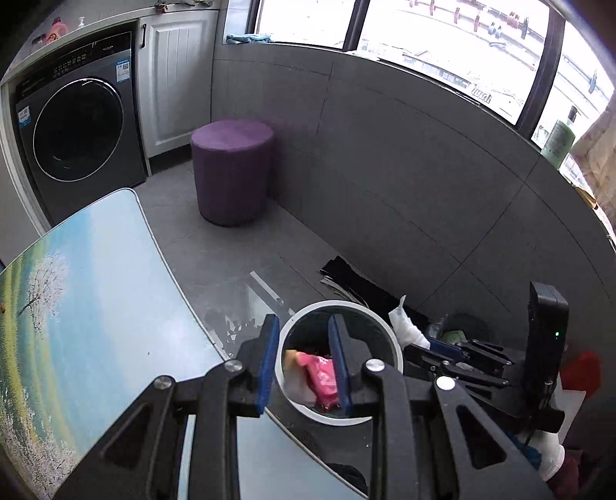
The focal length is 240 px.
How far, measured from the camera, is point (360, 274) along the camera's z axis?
0.89 meters

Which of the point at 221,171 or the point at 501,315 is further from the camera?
the point at 221,171

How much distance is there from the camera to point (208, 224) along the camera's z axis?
909mm

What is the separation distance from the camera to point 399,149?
0.55 meters

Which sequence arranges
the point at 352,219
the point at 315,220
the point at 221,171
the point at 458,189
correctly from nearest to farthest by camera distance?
the point at 458,189 → the point at 221,171 → the point at 352,219 → the point at 315,220

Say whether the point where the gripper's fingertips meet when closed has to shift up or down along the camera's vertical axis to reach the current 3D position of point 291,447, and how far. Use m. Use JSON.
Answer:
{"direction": "down", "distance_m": 0.117}

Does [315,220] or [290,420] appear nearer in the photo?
[290,420]

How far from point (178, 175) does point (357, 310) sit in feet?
3.76

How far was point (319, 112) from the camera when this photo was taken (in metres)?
0.65

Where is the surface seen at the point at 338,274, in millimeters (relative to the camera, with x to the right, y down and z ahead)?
(120, 55, 847)

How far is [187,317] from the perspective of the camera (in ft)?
0.65

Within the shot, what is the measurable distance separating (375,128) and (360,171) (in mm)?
151

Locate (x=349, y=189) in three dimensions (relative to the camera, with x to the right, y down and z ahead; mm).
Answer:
(145, -228, 741)

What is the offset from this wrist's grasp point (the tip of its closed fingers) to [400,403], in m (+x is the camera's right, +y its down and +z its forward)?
(0.029, 0.009, -0.073)

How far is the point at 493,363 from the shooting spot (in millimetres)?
157

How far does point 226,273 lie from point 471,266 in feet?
2.56

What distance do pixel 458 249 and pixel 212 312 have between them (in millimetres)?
754

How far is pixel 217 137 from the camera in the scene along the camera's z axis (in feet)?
2.31

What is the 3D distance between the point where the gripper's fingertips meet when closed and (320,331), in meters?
0.42

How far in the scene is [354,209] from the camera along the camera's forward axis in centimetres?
76.9

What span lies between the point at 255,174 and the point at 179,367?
2.402 feet

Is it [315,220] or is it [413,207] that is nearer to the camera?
[413,207]

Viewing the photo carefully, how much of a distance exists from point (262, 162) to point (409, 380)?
822mm

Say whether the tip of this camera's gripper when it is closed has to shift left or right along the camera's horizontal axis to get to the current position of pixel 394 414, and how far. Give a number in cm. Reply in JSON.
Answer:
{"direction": "right", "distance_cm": 2.6}

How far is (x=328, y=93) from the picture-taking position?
1.934ft

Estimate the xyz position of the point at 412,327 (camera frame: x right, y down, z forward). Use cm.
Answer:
(11.1, 7.1, 22.0)

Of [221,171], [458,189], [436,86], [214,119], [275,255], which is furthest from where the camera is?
[214,119]
